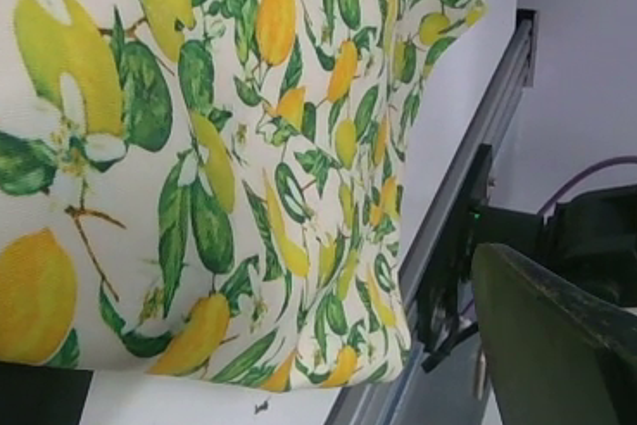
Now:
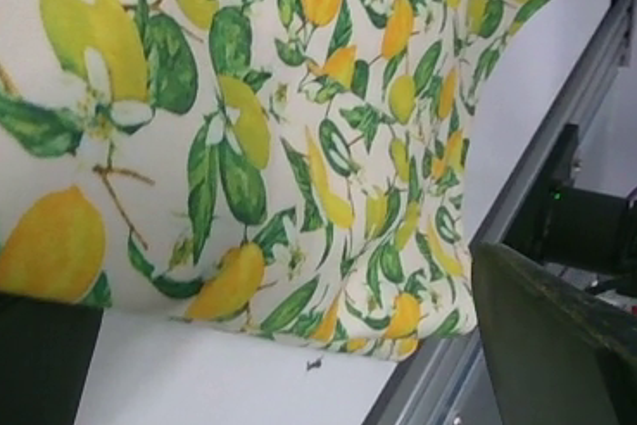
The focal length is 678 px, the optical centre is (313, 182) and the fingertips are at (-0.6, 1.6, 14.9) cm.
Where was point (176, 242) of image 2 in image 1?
[147, 293]
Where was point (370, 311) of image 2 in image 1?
[315, 367]
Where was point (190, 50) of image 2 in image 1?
[165, 82]
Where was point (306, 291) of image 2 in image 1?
[263, 344]
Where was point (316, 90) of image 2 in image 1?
[272, 132]
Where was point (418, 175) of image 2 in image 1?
[359, 222]
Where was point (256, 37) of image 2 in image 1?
[217, 73]
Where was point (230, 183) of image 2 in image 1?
[200, 228]
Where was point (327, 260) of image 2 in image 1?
[286, 311]
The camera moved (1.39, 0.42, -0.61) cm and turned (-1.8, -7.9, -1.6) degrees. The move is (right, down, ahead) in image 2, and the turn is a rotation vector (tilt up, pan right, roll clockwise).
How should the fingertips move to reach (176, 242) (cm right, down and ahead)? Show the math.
Match in image 1: (147, 293)
Lens distortion: small
Corrected for the turn = (147, 293) rotated by (1.8, 7.9, 1.6) degrees = (241, 266)
Disparity in x = 241 - 176 = 65 px
Pixels from centre = 241 - 313 = -72 px
Depth = (focal length × move right - pixels from centre × move ahead) / disparity = (678 × 1.39 - (-72) × (-0.61)) / 65 = (942.42 - 43.92) / 65 = 898.5 / 65 = 13.8 cm
Right of the camera = (x - centre x) × depth / focal length = (176 - 313) × 13.8 / 678 = -2.8 cm
Down from the camera = (y - centre y) × depth / focal length = (242 - 182) × 13.8 / 678 = 1.2 cm
Offset = (right, down, depth) - fingertips = (-2.8, 1.2, 13.8) - (-0.6, 1.6, 14.9) = (-2.2, -0.4, -1.1) cm
Would closing now pinch that exact spot? maybe
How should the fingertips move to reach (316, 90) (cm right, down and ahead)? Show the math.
Match in image 1: (272, 132)
Lens distortion: small
Corrected for the turn = (272, 132) rotated by (1.8, 7.9, 1.6) degrees = (367, 111)
Disparity in x = 367 - 316 = 51 px
Pixels from centre = 367 - 313 = 54 px
Depth = (focal length × move right - pixels from centre × move ahead) / disparity = (678 × 1.39 - 54 × (-0.61)) / 51 = (942.42 - (-32.94)) / 51 = 975.36 / 51 = 19.1 cm
Right of the camera = (x - centre x) × depth / focal length = (316 - 313) × 19.1 / 678 = 0.1 cm
Down from the camera = (y - centre y) × depth / focal length = (90 - 182) × 19.1 / 678 = -2.6 cm
Offset = (right, down, depth) - fingertips = (0.1, -2.6, 19.1) - (-0.6, 1.6, 14.9) = (0.7, -4.2, 4.2) cm
Would closing now pinch that exact spot? no
